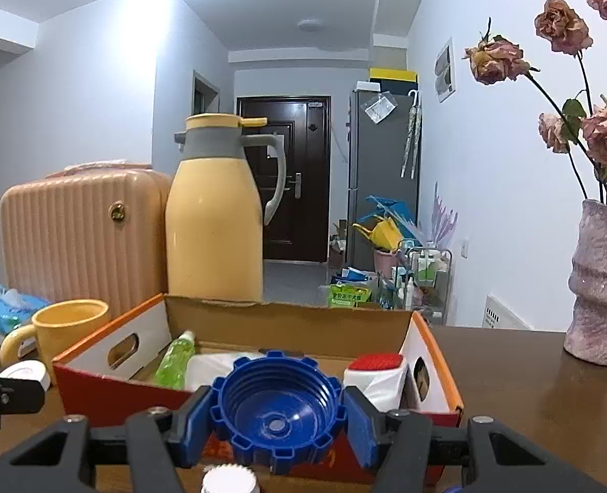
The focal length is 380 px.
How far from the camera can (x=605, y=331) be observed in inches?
17.04

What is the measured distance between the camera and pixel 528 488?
50 mm

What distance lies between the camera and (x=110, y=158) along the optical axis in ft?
8.654

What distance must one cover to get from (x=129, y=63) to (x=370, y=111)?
191.3 centimetres

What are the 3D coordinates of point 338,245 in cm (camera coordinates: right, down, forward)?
(34.2, -1.0, 375.2)

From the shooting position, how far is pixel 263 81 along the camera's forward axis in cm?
452.5

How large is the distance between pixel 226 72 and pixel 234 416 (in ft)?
15.829

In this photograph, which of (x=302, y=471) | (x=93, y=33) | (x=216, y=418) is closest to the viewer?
(x=216, y=418)

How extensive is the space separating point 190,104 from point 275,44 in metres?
1.520

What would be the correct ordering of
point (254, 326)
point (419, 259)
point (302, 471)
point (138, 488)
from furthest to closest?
point (419, 259) > point (254, 326) > point (302, 471) > point (138, 488)

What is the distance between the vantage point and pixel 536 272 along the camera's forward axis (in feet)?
3.499

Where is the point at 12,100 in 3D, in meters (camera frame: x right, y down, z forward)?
(-2.648, -1.504, 2.636)

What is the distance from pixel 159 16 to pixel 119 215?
2811 millimetres

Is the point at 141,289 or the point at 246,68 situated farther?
the point at 246,68

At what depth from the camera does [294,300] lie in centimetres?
336.1

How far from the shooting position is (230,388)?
13.0 cm

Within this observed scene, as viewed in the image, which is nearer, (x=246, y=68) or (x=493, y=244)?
(x=493, y=244)

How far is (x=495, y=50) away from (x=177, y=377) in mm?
483

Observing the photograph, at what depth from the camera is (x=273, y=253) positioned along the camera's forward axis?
15.684 feet

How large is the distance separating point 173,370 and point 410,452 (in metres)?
0.332

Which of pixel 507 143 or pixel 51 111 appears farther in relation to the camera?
pixel 51 111

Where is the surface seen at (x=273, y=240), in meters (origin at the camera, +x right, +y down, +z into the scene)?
(-0.366, -0.074, 4.730)

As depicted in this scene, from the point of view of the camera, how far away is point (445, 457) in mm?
84
